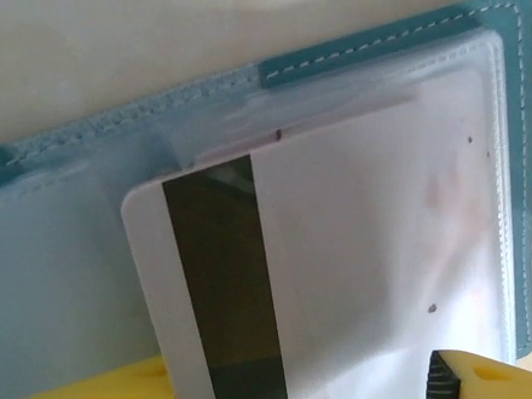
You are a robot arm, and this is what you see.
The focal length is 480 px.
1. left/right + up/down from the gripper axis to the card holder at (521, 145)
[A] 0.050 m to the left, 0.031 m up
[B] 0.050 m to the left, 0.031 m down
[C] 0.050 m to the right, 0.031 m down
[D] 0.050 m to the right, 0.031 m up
[D]
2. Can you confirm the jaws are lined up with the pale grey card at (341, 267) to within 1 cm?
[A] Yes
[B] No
[B]
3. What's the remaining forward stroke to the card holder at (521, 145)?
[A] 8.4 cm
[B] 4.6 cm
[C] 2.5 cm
[B]
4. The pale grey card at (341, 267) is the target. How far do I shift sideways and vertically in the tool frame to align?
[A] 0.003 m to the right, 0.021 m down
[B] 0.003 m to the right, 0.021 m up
[B]
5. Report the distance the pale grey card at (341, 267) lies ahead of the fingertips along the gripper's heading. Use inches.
0.2 in
